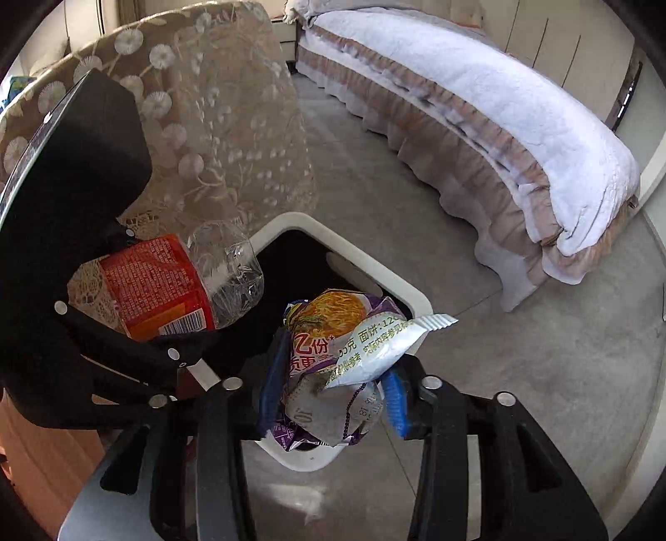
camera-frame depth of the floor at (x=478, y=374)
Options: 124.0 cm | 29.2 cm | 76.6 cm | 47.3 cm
47.3 cm

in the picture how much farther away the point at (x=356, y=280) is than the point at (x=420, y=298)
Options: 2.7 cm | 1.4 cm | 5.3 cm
5.3 cm

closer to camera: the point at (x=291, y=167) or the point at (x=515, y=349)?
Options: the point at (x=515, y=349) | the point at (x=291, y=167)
the point at (x=291, y=167)

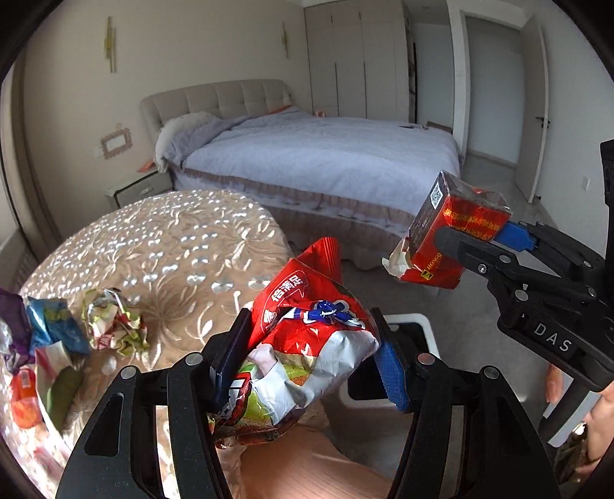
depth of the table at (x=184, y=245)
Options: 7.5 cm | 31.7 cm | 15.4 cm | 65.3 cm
31.7 cm

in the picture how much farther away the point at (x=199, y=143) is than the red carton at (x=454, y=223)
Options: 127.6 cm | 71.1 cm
127.6 cm

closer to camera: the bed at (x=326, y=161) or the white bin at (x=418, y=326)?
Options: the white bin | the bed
the white bin

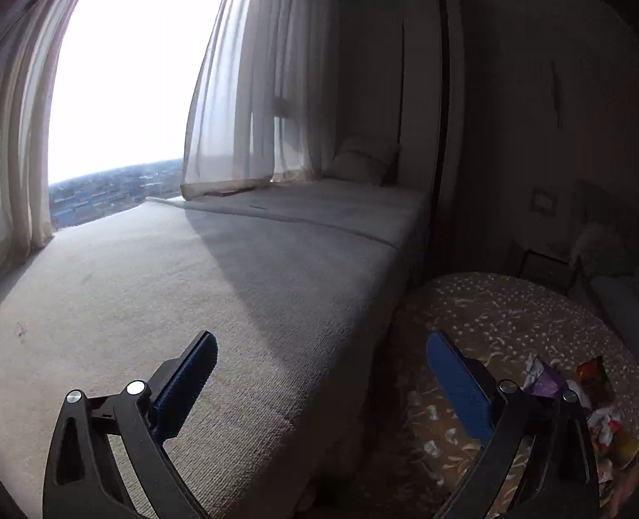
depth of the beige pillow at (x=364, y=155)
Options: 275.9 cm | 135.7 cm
135.7 cm

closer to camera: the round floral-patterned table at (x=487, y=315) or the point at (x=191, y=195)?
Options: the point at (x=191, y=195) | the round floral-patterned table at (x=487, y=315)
the round floral-patterned table at (x=487, y=315)

